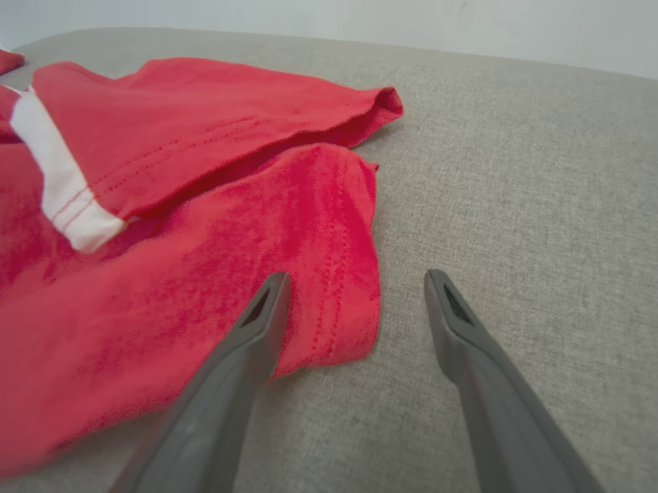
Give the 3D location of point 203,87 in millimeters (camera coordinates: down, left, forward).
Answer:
(-76, 60, 167)

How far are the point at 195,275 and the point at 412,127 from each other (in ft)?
0.445

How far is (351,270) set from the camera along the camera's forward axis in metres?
0.108

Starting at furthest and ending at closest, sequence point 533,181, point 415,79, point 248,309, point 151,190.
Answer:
point 415,79 > point 533,181 > point 151,190 > point 248,309

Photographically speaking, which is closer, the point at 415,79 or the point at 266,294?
the point at 266,294

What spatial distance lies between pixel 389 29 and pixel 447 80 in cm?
29.9

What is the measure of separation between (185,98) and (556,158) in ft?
0.568

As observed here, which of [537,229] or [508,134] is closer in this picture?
[537,229]

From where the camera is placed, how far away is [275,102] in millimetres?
155

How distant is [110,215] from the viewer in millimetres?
114

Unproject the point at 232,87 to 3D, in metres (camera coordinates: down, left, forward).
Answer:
(-0.076, 0.046, 0.167)

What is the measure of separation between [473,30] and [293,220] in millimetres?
449

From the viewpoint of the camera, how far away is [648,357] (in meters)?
0.090

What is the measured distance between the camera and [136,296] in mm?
103

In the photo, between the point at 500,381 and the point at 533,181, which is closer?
the point at 500,381

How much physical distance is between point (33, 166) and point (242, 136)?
0.267 feet

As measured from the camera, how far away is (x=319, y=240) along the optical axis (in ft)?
0.370

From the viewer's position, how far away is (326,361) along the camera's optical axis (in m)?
0.102

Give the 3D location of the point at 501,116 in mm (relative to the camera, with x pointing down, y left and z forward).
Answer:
(-75, -99, 185)

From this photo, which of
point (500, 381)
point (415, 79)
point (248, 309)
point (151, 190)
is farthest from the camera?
point (415, 79)

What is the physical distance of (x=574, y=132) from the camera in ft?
0.551

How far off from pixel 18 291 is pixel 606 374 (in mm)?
196

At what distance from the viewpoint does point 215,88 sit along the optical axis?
167 millimetres
